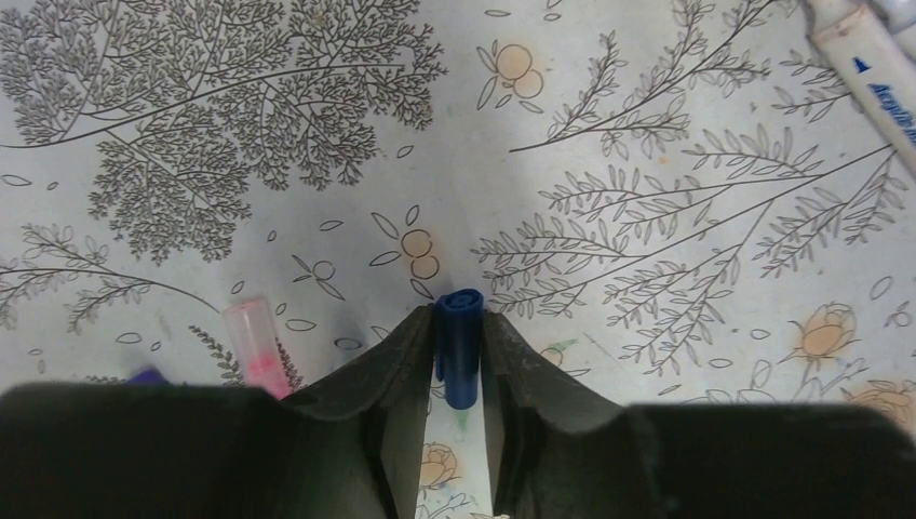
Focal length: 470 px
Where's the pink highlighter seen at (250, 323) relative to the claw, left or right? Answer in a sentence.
For alignment with the pink highlighter seen at (250, 323), the direction of travel is left.
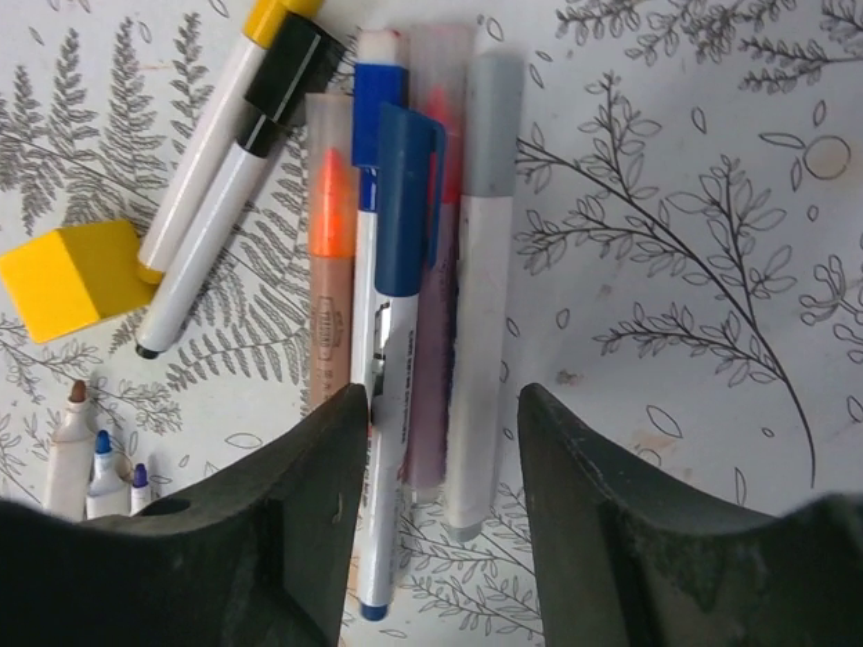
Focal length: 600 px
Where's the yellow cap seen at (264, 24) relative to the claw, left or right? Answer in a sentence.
For alignment with the yellow cap seen at (264, 24), the direction of travel is left.
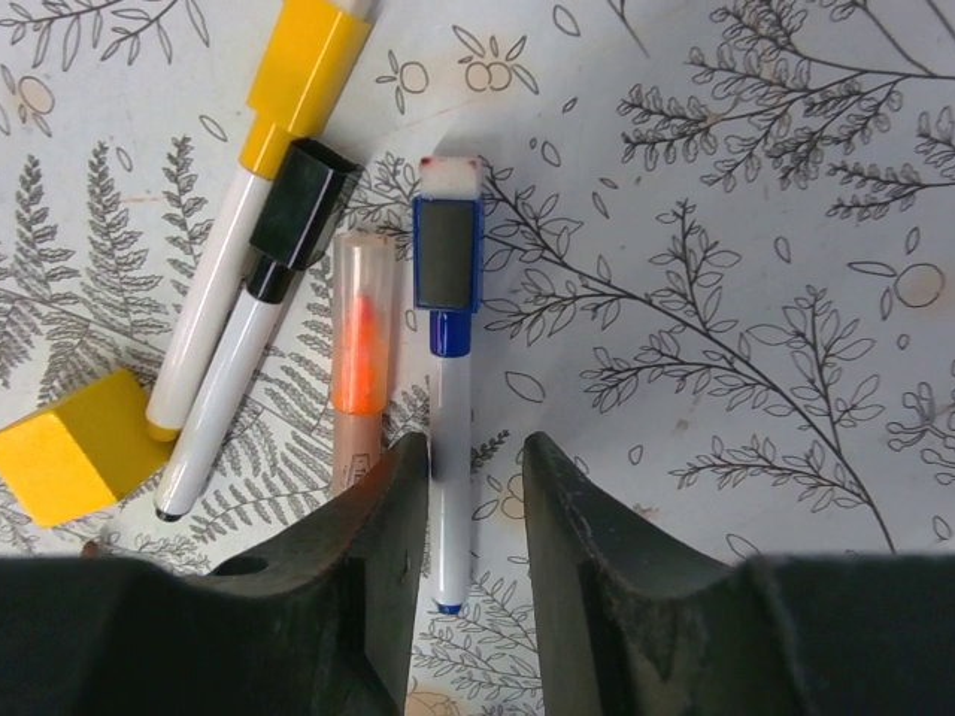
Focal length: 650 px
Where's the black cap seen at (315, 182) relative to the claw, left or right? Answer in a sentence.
For alignment with the black cap seen at (315, 182), the direction of travel is left.
